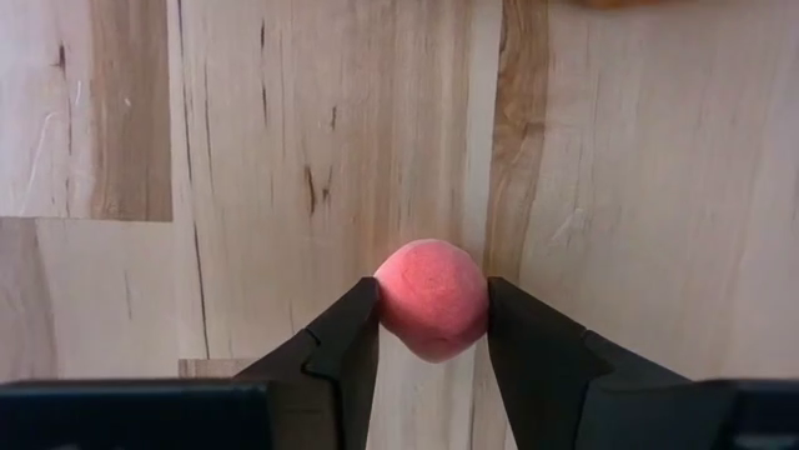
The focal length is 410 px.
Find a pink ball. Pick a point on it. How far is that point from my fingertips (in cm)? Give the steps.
Where the fingertips would meet: at (439, 299), depth ≈ 11.0 cm
Pink ball: at (433, 288), depth ≈ 10.0 cm
Forward = object depth - fingertip depth = 10.0 - 11.0 = -1.0 cm
Right of the fingertips ≈ -0.2 cm
Down from the fingertips ≈ -0.4 cm
Straight-line distance = sqrt(forward^2 + right^2 + down^2) = sqrt((-1.0)^2 + (-0.2)^2 + (-0.4)^2) = 1.1 cm
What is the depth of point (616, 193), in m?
0.13
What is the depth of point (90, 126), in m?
0.11
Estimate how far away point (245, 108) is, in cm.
11.0
